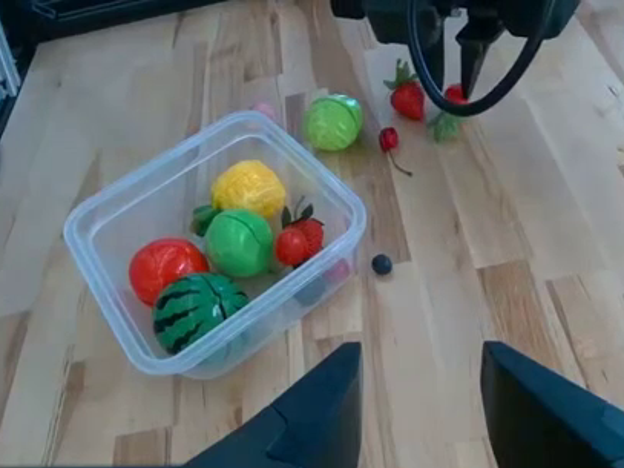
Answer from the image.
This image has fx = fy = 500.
How wide do my fingers need to spread to hold the green fruit at (334, 115), in inches? Format: JSON
Answer:
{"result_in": 2.1}
